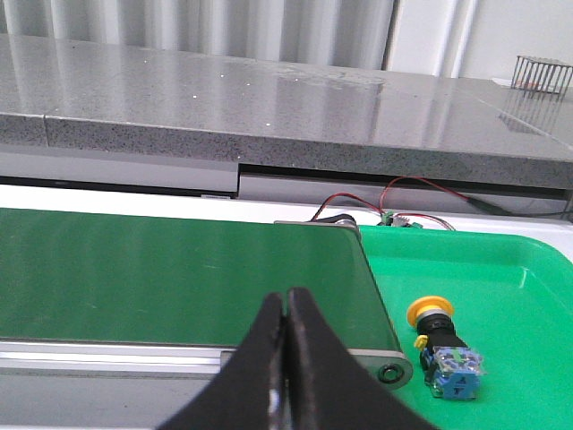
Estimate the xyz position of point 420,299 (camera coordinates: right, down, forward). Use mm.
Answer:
(113, 79, 366)

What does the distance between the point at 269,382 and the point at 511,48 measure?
1.261 metres

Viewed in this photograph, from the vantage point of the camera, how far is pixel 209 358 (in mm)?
257

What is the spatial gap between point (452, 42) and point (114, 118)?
88.6 centimetres

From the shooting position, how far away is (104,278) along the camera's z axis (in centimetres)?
30.0

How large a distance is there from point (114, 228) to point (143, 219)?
0.026 m

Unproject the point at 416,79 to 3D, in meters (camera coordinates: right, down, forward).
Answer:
(0.308, -0.289, 1.024)

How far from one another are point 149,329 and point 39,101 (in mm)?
437

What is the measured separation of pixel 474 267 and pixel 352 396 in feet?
1.505

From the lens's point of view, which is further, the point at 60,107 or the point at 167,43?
the point at 167,43

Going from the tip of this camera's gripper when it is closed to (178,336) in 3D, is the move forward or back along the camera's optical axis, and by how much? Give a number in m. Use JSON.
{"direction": "forward", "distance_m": 0.143}

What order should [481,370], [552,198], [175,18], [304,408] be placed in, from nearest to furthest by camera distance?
1. [304,408]
2. [481,370]
3. [552,198]
4. [175,18]

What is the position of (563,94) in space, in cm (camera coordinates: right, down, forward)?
(64.6, -25.4, 102.5)

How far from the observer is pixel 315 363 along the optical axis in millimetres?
78

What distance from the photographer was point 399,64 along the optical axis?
1108 mm

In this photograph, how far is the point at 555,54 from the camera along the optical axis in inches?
44.41

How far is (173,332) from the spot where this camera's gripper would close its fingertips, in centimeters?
16.6

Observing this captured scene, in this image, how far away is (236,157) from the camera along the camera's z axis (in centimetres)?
54.3

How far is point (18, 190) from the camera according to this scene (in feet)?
1.776

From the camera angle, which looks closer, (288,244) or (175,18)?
(288,244)

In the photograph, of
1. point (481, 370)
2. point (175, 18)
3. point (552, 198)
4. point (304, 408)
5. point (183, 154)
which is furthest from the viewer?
point (175, 18)

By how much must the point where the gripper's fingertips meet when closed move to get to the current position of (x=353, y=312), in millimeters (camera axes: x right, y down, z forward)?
(43, 39, 176)

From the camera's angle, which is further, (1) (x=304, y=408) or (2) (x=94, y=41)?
(2) (x=94, y=41)

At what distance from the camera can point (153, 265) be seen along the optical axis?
31.8cm

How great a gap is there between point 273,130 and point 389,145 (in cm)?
14.5

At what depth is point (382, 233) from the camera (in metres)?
0.471

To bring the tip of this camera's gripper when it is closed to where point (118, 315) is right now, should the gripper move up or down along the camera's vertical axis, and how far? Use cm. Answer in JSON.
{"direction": "down", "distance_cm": 3.6}
